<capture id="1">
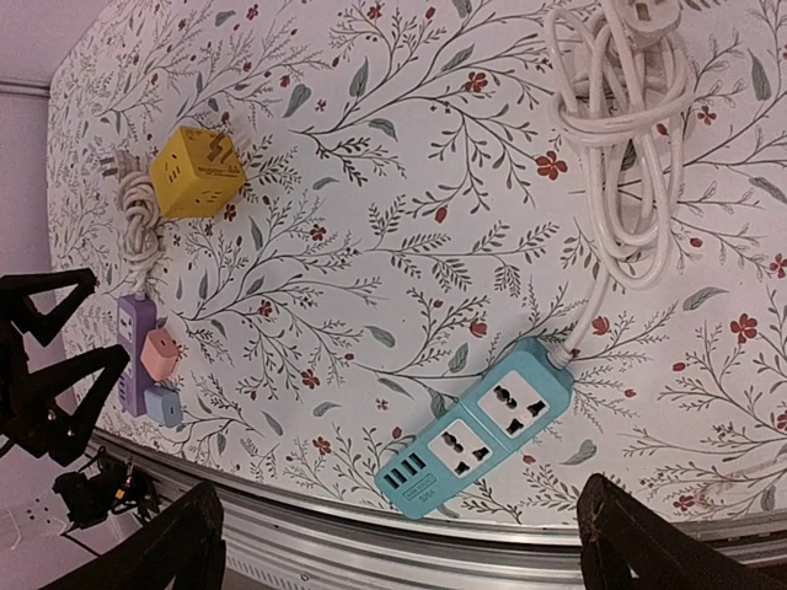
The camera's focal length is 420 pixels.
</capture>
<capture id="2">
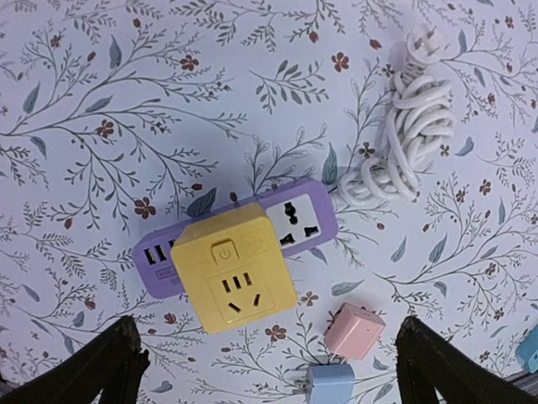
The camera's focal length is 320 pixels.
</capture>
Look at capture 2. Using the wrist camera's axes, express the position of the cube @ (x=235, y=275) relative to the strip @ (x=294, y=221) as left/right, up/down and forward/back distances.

Left: 1.5 in, down: 0.8 in and back: 2.4 in

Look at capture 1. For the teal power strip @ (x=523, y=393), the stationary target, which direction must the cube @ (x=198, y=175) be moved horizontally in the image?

Right

